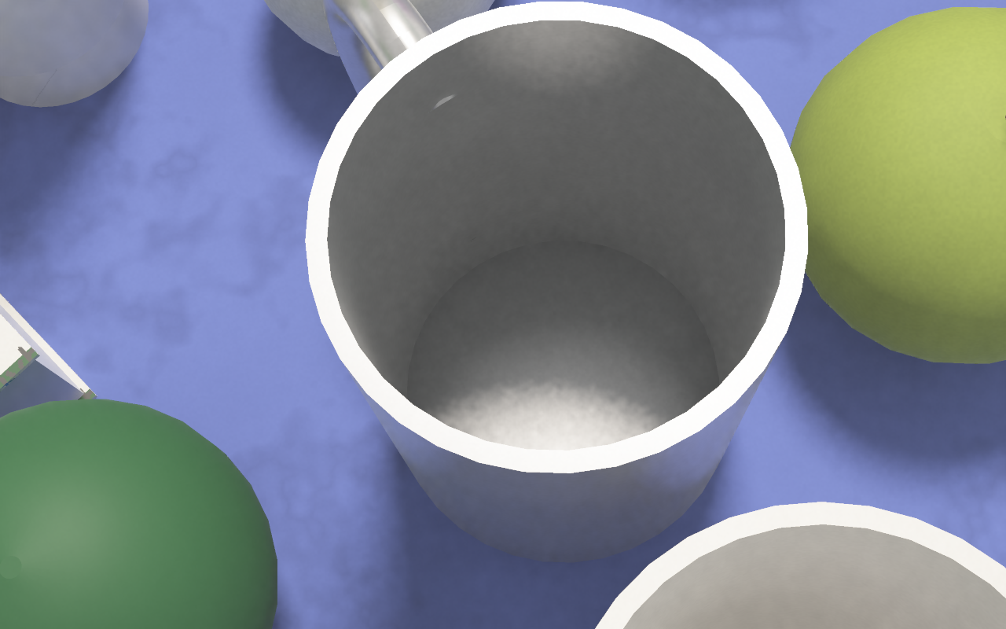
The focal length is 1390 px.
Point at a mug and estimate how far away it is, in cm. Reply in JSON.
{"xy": [552, 262], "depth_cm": 28.7}
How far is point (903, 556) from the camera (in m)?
0.190
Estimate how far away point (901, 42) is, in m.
0.245
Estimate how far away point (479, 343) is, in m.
0.283
